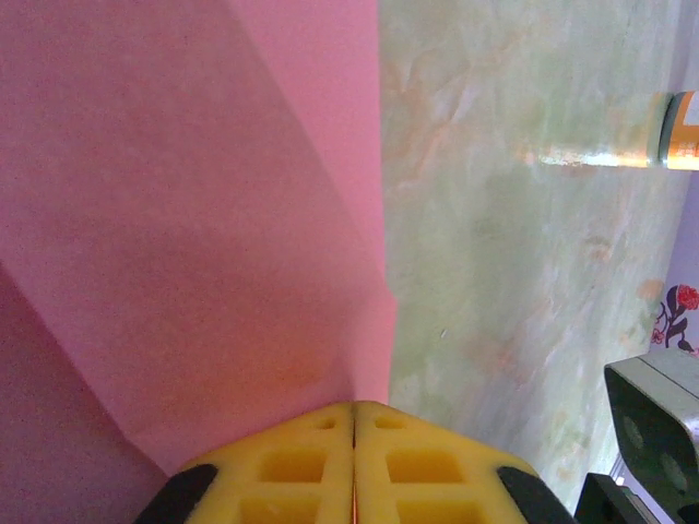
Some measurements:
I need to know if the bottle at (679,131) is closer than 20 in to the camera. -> Yes.
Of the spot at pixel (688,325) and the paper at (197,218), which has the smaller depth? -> Looking at the spot at pixel (688,325) and the paper at (197,218), what sits nearer the lens is the paper at (197,218).
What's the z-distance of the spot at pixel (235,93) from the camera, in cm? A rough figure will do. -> The distance between the lens and the spot at pixel (235,93) is 6 cm.
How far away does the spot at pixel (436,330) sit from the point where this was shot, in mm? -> Along the camera's viewing axis, the spot at pixel (436,330) is 119 mm out.
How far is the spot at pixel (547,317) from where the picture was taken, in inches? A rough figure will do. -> Seen from the camera, the spot at pixel (547,317) lies at a depth of 8 in.
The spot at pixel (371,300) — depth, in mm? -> The camera is separated from the spot at pixel (371,300) by 93 mm.
